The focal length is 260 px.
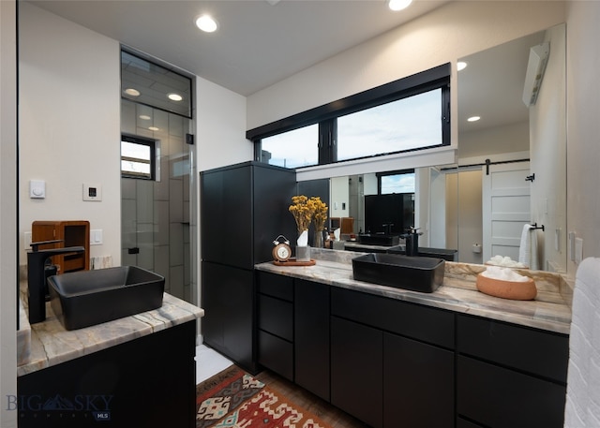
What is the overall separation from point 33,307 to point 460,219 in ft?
7.87

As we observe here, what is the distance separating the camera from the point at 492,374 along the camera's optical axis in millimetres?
1153

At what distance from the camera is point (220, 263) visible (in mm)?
2467

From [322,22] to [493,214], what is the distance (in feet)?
6.08

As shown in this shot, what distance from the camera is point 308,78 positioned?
2.56 m

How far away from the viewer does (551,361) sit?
1.04 meters

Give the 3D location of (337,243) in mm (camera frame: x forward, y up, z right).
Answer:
(2424, -285, 360)

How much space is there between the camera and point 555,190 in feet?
4.57

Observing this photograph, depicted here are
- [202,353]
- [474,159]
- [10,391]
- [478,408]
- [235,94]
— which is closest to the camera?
[10,391]

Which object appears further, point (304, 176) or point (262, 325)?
point (304, 176)

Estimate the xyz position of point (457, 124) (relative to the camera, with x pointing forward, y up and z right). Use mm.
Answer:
(1747, 616, 1081)

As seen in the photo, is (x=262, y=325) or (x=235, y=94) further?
(x=235, y=94)

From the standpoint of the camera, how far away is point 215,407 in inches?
70.6

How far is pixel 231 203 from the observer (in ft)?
7.74

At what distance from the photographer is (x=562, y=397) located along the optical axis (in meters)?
1.01

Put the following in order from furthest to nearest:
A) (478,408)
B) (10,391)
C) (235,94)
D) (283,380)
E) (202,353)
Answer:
(235,94) → (202,353) → (283,380) → (478,408) → (10,391)

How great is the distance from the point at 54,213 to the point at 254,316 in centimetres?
167

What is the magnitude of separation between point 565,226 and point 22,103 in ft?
11.0

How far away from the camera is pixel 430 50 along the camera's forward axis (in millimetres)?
1840

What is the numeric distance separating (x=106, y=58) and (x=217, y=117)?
1023mm

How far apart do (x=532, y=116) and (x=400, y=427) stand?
195cm

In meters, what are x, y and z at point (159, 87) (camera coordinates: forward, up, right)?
(2.49, 1.23, -1.37)

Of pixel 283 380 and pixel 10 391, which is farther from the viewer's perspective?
pixel 283 380
